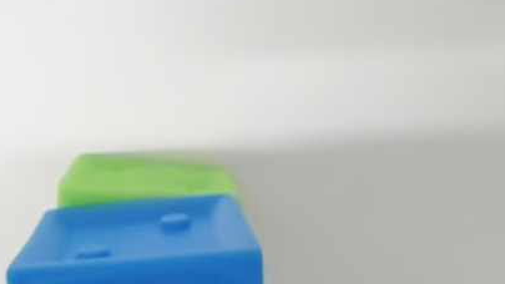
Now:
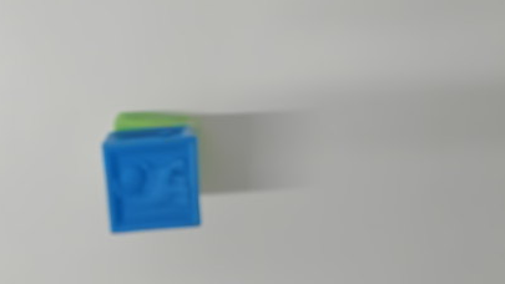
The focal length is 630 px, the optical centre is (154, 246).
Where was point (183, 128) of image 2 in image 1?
[221, 202]
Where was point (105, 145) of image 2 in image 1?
[17, 269]
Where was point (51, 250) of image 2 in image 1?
out of view
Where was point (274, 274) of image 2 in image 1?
out of view
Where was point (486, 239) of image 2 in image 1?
out of view
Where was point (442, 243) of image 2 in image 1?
out of view
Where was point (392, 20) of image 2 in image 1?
out of view
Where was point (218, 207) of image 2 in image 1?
out of view
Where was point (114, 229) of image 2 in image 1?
out of view
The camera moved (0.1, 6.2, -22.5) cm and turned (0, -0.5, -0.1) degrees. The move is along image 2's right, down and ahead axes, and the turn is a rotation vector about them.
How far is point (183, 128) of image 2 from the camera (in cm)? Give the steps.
In image 1: (221, 202)
Lens distortion: small
Without the rotation = (221, 202) rotated by (0, 0.5, 0.1) degrees = (227, 202)
Parallax in y = 202 − 128 = 74 px
Pixels from centre = 202 − 246 = -44 px
Depth = (focal length × move down − pixels from centre × move ahead) / parallax = (630 × 6.2 − (-44) × (-22.5)) / 74 = (3906 − 990) / 74 = 2916 / 74 = 39.4 cm
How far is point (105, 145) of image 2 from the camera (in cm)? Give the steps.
In image 1: (17, 269)
Lens distortion: small
Without the rotation = (17, 269) rotated by (0, 0.5, 0.1) degrees = (23, 269)
Parallax in y = 269 − 145 = 124 px
Pixels from centre = 269 − 246 = 23 px
Depth = (focal length × move down − pixels from centre × move ahead) / parallax = (630 × 6.2 − 23 × (-22.5)) / 124 = (3906 − (-517.5)) / 124 = 4423.5 / 124 = 35.7 cm
